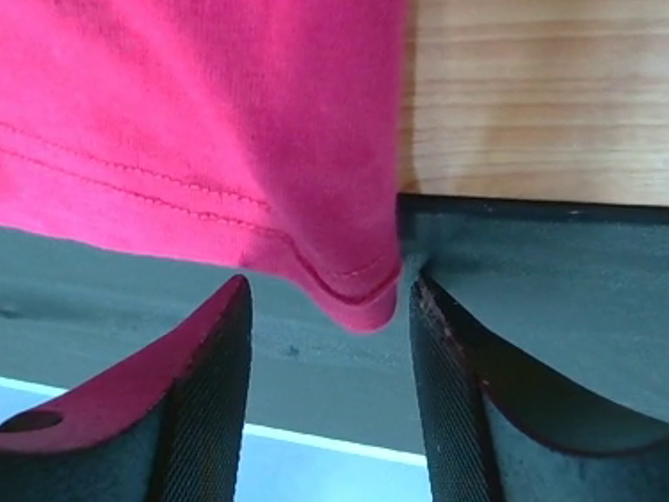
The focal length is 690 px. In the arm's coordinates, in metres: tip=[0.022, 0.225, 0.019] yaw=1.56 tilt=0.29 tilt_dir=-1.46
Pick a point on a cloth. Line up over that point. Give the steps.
Cloth: at (86, 9)
Spot straight below the gripper: (332, 295)
Gap right in the image ≈ -0.042 m
Gap up in the image ≈ 0.064 m
Image right, in the arm's axes = (cos(yaw), sin(yaw)) = (cos(1.56), sin(1.56)) = (0.011, 1.000)
Image up, in the arm's axes = (-sin(yaw), cos(yaw)) = (-1.000, 0.011)
Move = gap right · image right + gap up · image up = -0.042 · (0.011, 1.000) + 0.064 · (-1.000, 0.011) = (-0.064, -0.041) m
Goal = tip + move = (0.022, 0.225) + (-0.064, -0.041) = (-0.042, 0.184) m
Distance to move = √((-0.064)² + (-0.041)²) = 0.076 m
Lined up to begin with (within 0.02 m)? 0.076 ≥ 0.02, so no
